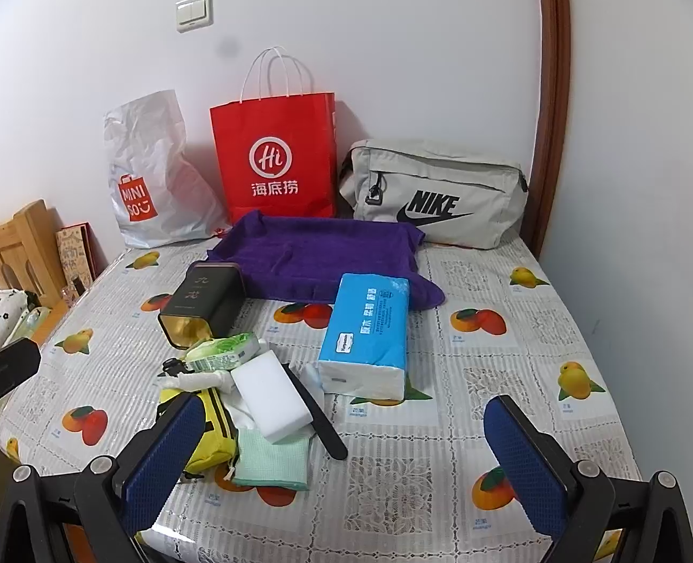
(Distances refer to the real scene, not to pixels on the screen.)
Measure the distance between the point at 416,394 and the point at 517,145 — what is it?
65.4 centimetres

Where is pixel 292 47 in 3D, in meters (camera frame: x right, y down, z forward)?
(-0.114, -0.504, 0.570)

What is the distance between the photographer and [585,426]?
278 mm

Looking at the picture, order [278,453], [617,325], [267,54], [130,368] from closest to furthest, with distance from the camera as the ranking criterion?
[278,453] → [130,368] → [617,325] → [267,54]

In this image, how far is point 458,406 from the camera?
0.323m

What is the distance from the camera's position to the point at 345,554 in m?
0.202

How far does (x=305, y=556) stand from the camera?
200mm

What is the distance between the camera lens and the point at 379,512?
0.765 feet

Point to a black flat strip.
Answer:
[314, 413]

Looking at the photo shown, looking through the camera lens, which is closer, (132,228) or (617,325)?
(617,325)

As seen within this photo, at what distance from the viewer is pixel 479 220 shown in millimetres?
582

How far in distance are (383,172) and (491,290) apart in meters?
0.290

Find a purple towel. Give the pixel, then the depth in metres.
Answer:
(322, 253), 0.585 metres

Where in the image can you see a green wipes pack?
(226, 352)

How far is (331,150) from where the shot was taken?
0.613 metres

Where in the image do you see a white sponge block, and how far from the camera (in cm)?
(271, 392), 29.2 cm

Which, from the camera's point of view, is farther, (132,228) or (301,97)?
(132,228)

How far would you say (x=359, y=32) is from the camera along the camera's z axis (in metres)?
0.550

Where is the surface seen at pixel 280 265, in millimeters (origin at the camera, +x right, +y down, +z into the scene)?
(-112, -27, 552)

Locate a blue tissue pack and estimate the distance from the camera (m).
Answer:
(368, 333), 0.341 m

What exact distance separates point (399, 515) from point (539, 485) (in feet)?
0.740

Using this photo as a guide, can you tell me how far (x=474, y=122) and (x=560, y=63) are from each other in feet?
0.899

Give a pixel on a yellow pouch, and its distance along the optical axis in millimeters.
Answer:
(212, 431), 264 millimeters
